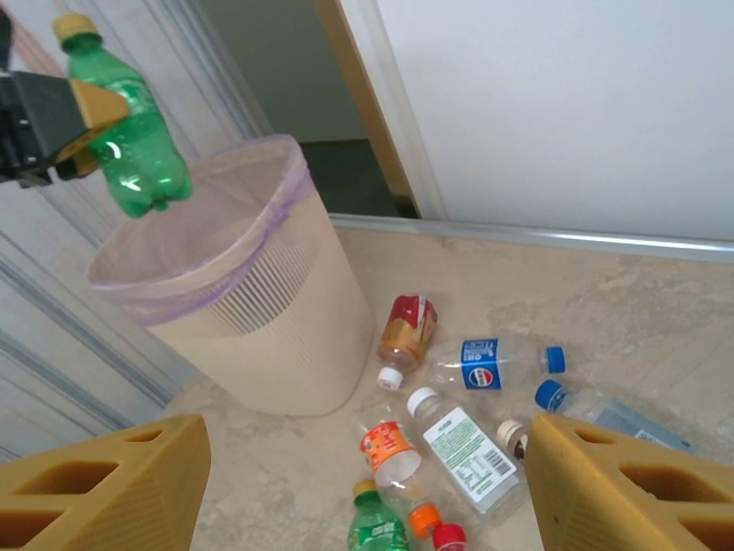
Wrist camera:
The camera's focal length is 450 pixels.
sideways offset of the green bottle at (146,172) from fingertips (millimetres; use signs: + is left): +177
sideways offset of the white label at (475,462) from fingertips (millimetres; use signs: + is left): -109
wrist frame vert delta from the tool axis to the white label at (475,462) (millimetres; use signs: + is up): -306
remaining TCP advance to the green bottle at (146,172) (millimetres): 283
distance from camera to the white label at (475,462) (millimetres): 458
